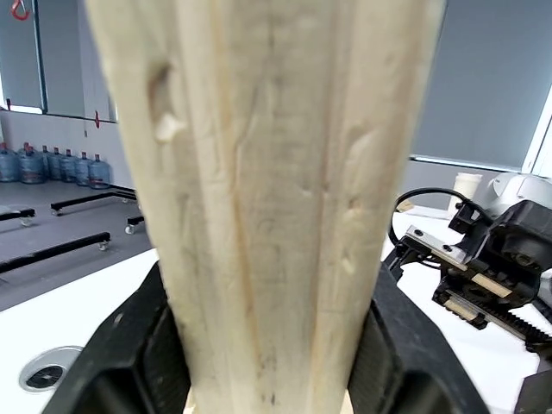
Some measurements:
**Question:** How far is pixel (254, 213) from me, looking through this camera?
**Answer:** around 0.051 m

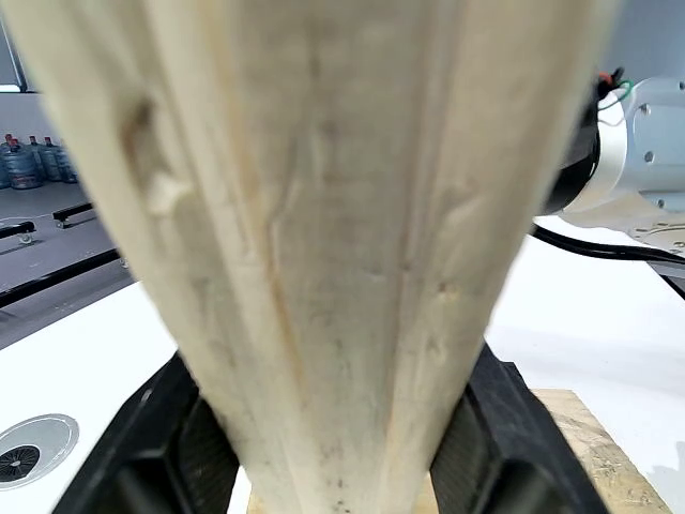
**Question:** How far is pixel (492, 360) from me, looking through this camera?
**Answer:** around 0.066 m

